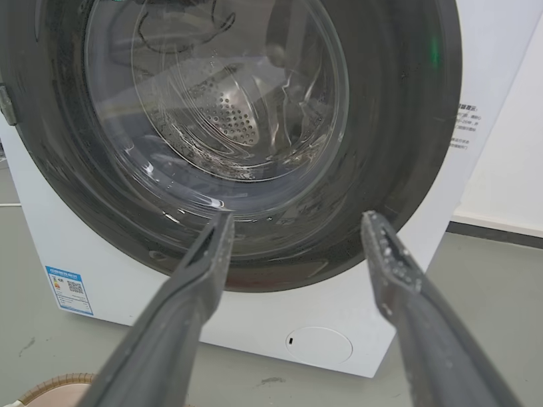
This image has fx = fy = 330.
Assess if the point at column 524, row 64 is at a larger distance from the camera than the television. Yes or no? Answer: I'd need a view that shows the television, and this one doesn't.
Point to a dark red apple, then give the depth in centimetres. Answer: I can't tell, because I don't see any dark red apple.
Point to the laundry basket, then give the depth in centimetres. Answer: column 48, row 400, 41 centimetres
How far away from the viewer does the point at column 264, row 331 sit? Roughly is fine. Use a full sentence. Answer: In camera coordinates, the point at column 264, row 331 has a depth of 57 centimetres.
